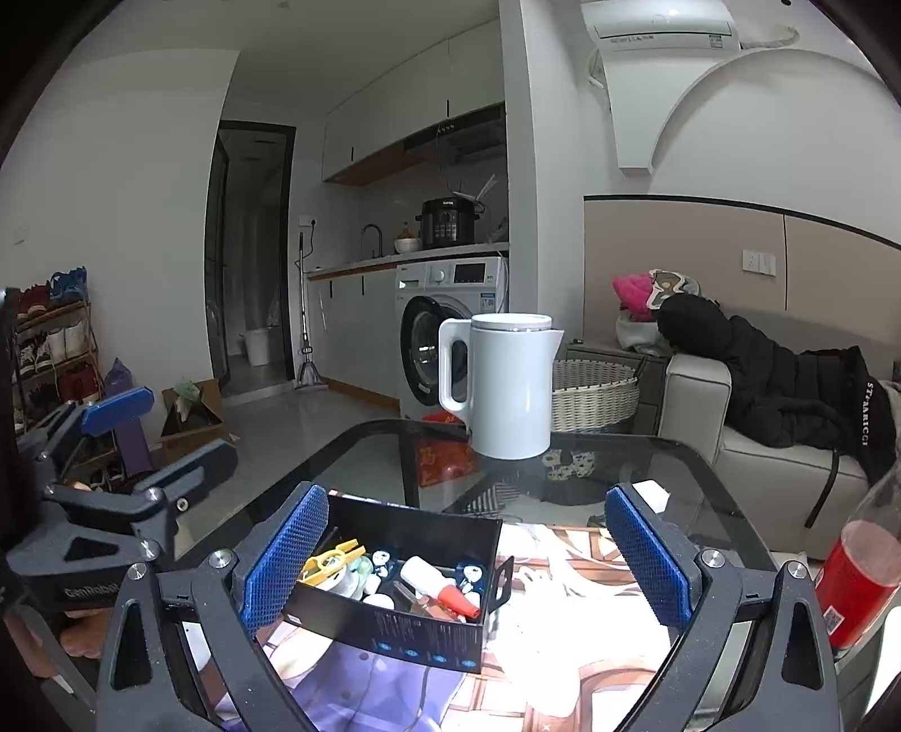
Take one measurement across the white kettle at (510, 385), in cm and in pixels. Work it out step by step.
True size ≈ 19.2 cm
Endpoints: (439, 381), (551, 388)
Apparent size = √((551 − 439)² + (388 − 381)²) = 112 px
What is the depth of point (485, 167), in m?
1.777
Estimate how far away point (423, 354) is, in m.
1.582
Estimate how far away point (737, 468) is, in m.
0.691
